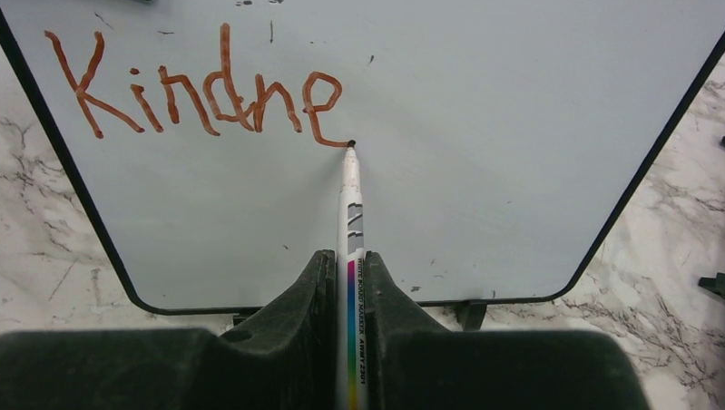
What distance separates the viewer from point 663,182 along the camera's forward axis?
1.186 ft

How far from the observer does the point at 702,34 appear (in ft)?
0.540

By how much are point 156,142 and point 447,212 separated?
151 millimetres

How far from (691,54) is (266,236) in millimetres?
221

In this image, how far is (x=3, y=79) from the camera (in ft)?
0.996

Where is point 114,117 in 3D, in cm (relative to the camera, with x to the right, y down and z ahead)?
(-10.7, -3.8, 17.0)

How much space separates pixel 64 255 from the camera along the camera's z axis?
277mm

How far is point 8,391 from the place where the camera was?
31 millimetres

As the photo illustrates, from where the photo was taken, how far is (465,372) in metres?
0.031

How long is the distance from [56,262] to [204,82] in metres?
0.209

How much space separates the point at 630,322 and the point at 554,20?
0.279m

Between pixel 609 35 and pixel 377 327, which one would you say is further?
pixel 609 35

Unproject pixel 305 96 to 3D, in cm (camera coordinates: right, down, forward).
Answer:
(-2.5, -4.7, 17.1)

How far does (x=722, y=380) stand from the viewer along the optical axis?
0.318 m

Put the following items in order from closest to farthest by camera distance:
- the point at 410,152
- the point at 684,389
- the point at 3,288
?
the point at 410,152 → the point at 3,288 → the point at 684,389

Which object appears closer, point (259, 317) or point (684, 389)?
point (259, 317)

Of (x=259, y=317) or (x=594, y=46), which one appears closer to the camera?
(x=259, y=317)

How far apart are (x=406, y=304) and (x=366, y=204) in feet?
0.402

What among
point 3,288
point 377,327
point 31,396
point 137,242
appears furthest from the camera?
point 3,288

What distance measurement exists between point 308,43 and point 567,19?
105 millimetres

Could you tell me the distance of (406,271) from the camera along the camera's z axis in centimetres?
24.8

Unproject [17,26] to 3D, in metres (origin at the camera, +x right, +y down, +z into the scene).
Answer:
(-0.126, -0.065, 0.145)

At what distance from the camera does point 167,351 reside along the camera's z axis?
33 mm
